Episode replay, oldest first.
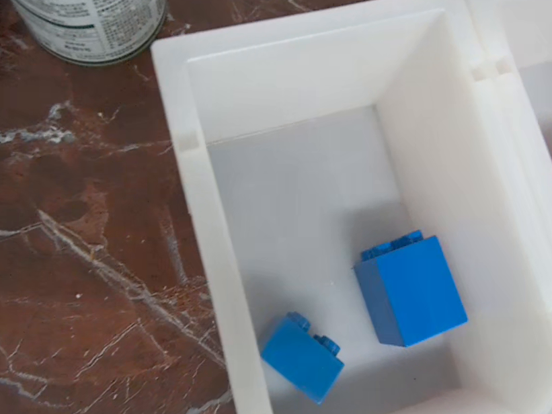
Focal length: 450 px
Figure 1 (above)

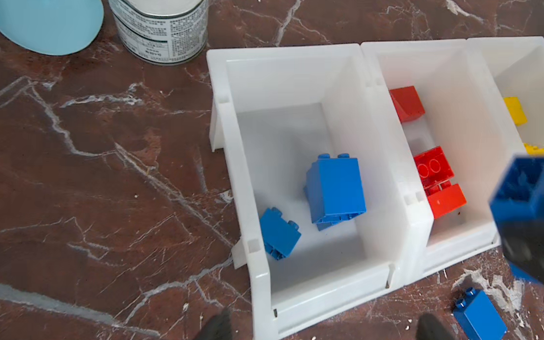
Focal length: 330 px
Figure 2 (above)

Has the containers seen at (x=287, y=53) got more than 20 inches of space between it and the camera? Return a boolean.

false

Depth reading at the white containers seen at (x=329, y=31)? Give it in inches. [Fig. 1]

6.6 inches

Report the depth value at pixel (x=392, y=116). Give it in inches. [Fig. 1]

9.2 inches

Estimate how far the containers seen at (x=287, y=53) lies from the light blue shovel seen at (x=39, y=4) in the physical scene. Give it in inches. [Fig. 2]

8.2 inches

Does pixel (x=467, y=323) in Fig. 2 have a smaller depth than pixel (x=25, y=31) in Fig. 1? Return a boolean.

false

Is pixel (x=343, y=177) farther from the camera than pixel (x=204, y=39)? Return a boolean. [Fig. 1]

true

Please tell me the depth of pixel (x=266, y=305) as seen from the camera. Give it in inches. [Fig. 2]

8.2 inches

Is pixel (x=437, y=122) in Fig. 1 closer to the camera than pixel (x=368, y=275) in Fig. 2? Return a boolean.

true

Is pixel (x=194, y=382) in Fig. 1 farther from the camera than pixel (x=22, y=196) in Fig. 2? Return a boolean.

false

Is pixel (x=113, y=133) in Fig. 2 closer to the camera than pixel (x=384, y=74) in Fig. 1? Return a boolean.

false

